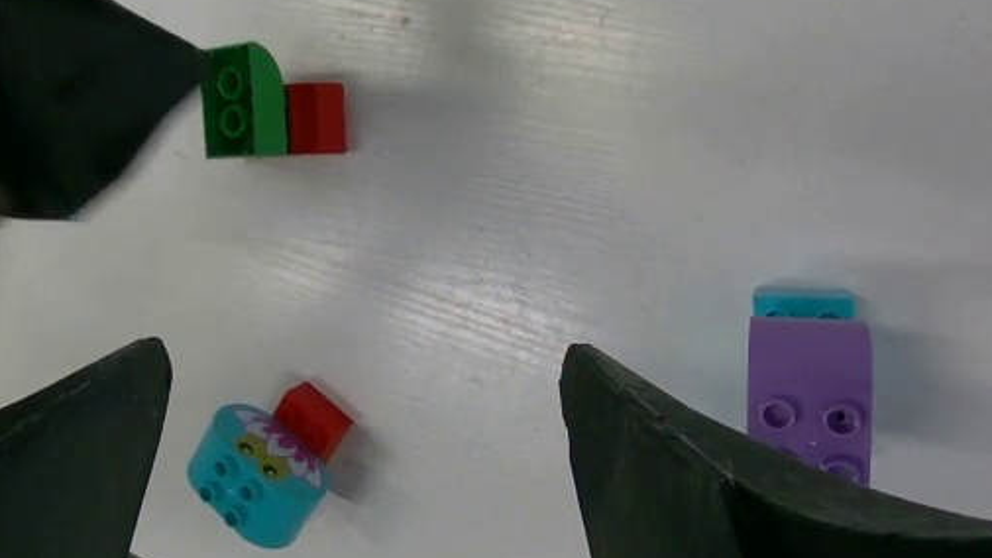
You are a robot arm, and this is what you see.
<question>Would a gripper starting at the left edge of the image have more or less risk of hitting the small green plastic brick seen at (244, 87) than one at the right edge?</question>
<answer>more</answer>
<question>Scanning the photo bottom row first and moving up, which gets encountered earlier, the small green plastic brick seen at (244, 87) or the purple brick seen at (812, 405)?</question>
<answer>the purple brick</answer>
<question>To push the purple brick seen at (812, 405) off the farther of the photo's left and right edges, which side of it do I poke, right or left?</question>
<answer>right</answer>
<question>From the camera's perspective, is 'to the left of the small green plastic brick seen at (244, 87)' a wrong description of where the purple brick seen at (812, 405) is?</question>
<answer>yes</answer>
<question>Raising the minimum range of a depth filter until one of the small green plastic brick seen at (244, 87) or the purple brick seen at (812, 405) is dropped, which goes first?</question>
<answer>the purple brick</answer>
<question>Of the statements the small green plastic brick seen at (244, 87) is nearer or the purple brick seen at (812, 405) is nearer, regarding closeness to the lens, which one holds?</question>
<answer>the purple brick is nearer</answer>
